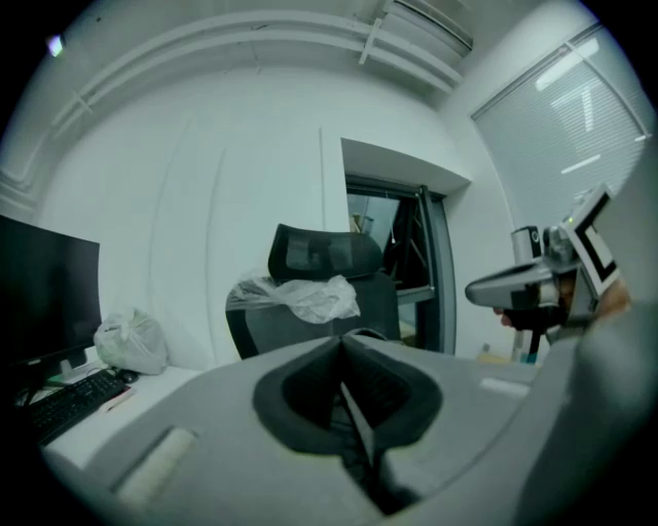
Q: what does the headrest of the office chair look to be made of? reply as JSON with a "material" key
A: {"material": "mesh"}
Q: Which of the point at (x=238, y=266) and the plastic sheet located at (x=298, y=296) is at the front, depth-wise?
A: The plastic sheet located at (x=298, y=296).
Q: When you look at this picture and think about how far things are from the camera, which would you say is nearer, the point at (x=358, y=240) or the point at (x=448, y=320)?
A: The point at (x=358, y=240).
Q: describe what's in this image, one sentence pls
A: A fisheye view of a white-walled office with a black office chair, a desk with a monitor, keyboard and stuffed plastic bag on the left, a window behind, a hand holding a device on the right, and dark gripper jaws in the foreground.
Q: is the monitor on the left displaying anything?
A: No, its screen is dark.
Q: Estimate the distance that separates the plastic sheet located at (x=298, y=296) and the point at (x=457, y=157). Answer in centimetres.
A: ~173.0 centimetres.
